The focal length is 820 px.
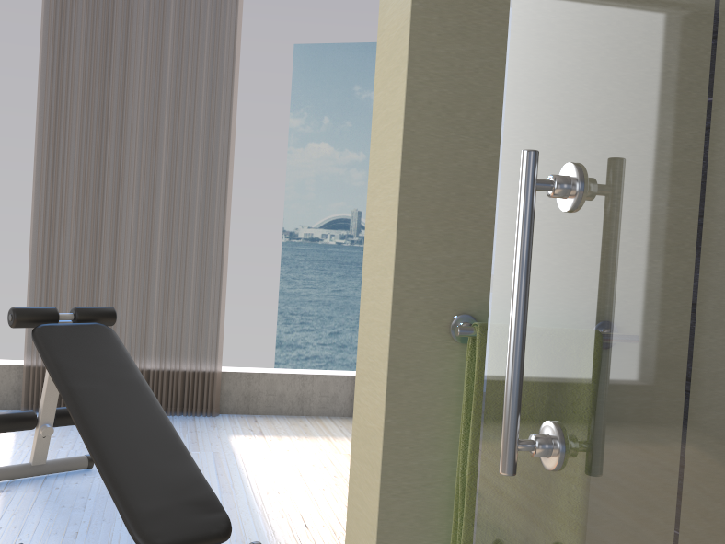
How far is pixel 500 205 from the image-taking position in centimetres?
92

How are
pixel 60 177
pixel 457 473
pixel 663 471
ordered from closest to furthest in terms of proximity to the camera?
pixel 663 471, pixel 457 473, pixel 60 177

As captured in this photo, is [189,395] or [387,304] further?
[189,395]

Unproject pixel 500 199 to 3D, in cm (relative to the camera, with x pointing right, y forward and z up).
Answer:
(15, 92, 8)

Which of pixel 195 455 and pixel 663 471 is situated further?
pixel 195 455

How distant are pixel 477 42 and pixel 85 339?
2.38 metres

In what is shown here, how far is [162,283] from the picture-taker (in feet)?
15.5

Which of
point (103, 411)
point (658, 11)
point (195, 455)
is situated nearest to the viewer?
point (658, 11)

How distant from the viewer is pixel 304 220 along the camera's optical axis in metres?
35.8

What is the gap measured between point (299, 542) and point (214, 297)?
2165mm

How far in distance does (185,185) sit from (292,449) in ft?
5.45

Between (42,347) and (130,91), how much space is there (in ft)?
6.92

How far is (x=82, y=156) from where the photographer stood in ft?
15.1

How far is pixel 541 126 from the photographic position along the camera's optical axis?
2.72ft

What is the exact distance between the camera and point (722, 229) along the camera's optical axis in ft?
1.82

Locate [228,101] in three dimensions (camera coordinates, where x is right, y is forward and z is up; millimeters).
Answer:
(-791, 4785, 1005)

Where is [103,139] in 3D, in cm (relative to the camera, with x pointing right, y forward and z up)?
(-149, 463, 76)

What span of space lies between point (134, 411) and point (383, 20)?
2.01 meters

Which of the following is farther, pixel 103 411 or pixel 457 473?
pixel 103 411

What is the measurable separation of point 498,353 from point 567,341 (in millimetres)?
156

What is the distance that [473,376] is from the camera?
1233 millimetres

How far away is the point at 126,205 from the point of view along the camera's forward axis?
466 cm

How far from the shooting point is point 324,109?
1396 inches
